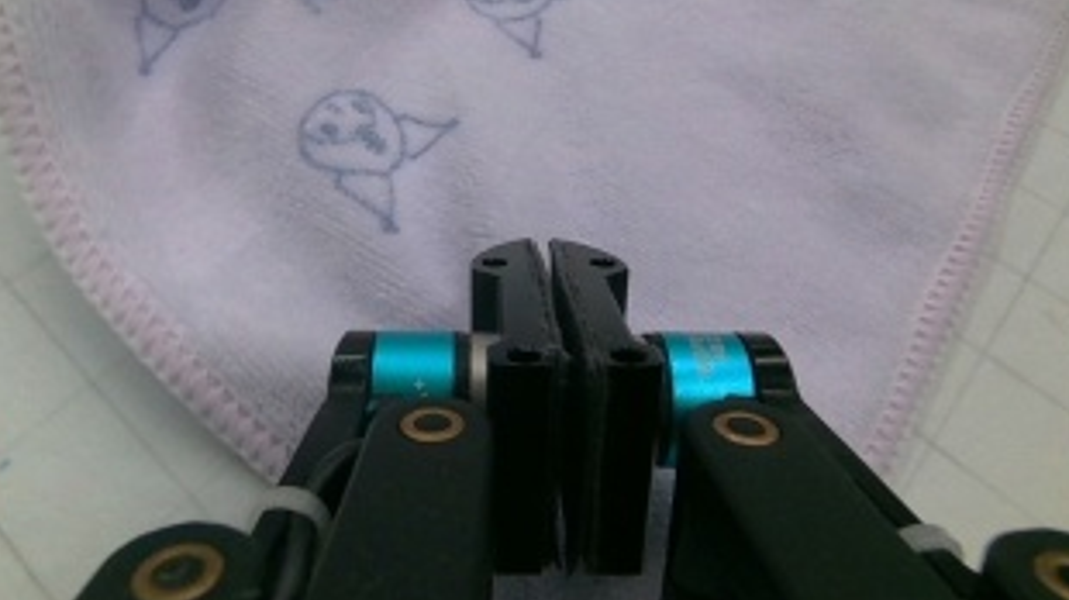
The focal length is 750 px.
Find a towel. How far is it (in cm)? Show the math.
Pixel: (363, 67)
Endpoints: (18, 167), (1012, 167)
Size in pixels = 1012 - 18 = 994 px
True size ~ 16.4 cm
Distance from the camera = focal length * true size / size in pixels = 750 * 16.4 / 994 = 12.4 cm
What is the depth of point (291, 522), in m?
0.06
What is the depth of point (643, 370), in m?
0.07
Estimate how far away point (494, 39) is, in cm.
13.6
